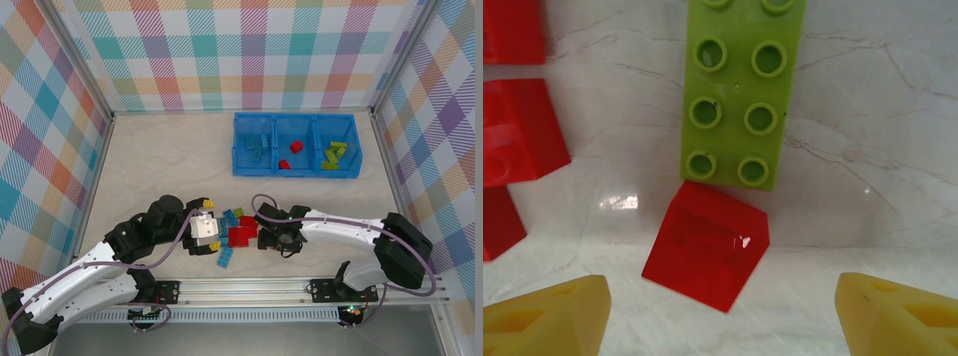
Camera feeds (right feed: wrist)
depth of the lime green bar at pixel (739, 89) 8.4 cm
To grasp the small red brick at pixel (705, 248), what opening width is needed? 3.1 cm
